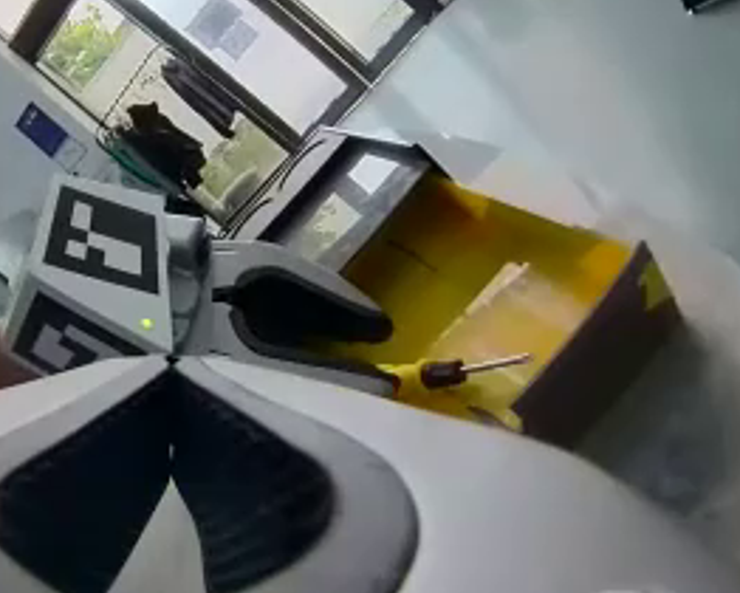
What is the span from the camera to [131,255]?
6.62 inches

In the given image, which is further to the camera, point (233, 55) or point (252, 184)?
point (252, 184)

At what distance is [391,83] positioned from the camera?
118.43 inches

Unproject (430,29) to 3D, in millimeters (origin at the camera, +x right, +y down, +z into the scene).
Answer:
(602, -1938, 3020)

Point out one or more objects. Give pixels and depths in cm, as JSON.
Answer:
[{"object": "screwdriver", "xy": [458, 371], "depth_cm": 25.2}]

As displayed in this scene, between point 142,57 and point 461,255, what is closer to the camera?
point 461,255

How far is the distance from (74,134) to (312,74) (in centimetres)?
200.4

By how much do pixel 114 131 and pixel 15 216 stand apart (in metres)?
1.233

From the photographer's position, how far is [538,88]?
66.99 inches

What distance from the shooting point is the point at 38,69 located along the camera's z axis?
242.4 cm

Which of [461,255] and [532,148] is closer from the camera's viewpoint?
[461,255]

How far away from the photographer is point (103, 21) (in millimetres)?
2419

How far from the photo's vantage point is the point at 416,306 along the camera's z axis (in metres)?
0.326

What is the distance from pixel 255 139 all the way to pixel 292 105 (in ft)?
1.361

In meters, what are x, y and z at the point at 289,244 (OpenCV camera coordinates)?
(-0.074, -0.048, 0.409)

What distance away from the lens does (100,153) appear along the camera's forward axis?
2.733 metres

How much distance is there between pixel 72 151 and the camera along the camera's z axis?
2666mm
